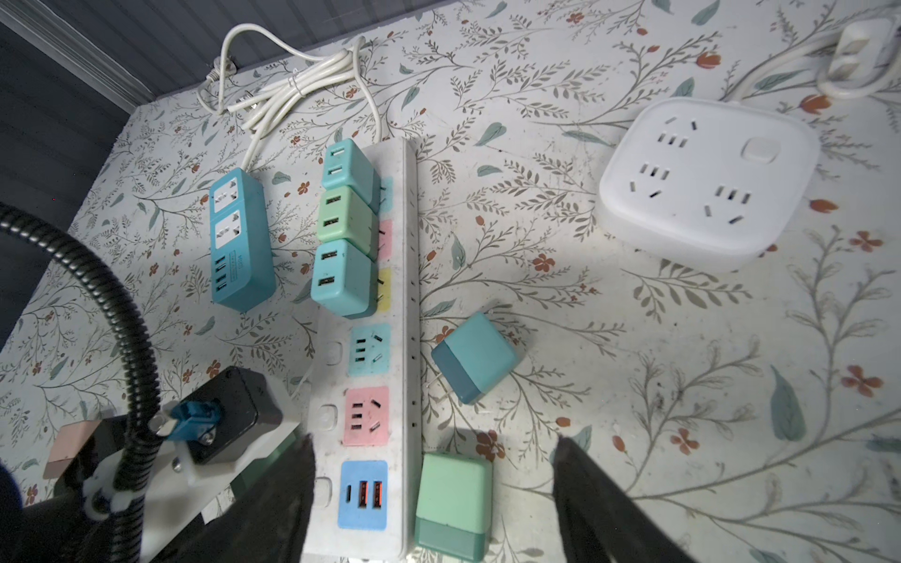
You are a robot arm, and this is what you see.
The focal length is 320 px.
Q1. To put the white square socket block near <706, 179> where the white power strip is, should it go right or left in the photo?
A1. left

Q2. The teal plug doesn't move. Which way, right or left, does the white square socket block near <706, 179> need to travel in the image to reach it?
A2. left

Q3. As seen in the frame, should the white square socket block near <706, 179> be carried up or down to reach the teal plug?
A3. down

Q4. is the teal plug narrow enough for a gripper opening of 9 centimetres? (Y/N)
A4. Y

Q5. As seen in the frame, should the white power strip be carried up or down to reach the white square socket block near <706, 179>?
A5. up

